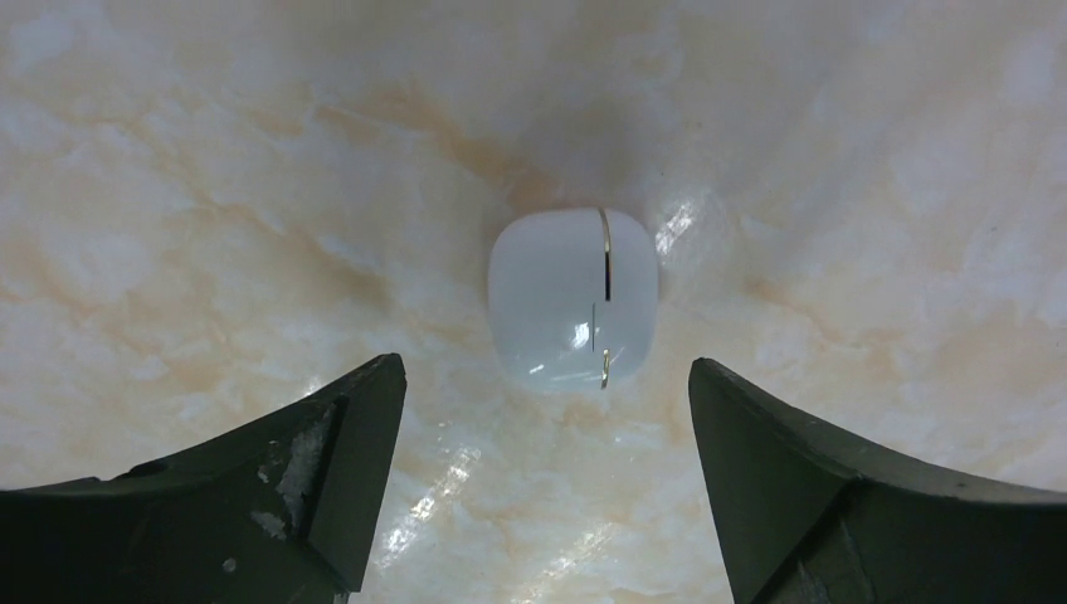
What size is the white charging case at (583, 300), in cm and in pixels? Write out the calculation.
Physical span ~ 4.4 cm
Endpoints: (488, 300), (657, 300)
Span in pixels = 657 - 488 = 169 px
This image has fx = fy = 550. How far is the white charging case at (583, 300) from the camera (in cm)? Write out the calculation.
Depth = focal length * physical span / span in pixels = 550 * 4.4 / 169 = 14.3 cm
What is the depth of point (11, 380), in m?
0.17
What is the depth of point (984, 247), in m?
0.17
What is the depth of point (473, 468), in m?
0.20
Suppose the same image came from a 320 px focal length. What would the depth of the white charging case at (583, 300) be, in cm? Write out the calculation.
Depth = focal length * physical span / span in pixels = 320 * 4.4 / 169 = 8.3 cm
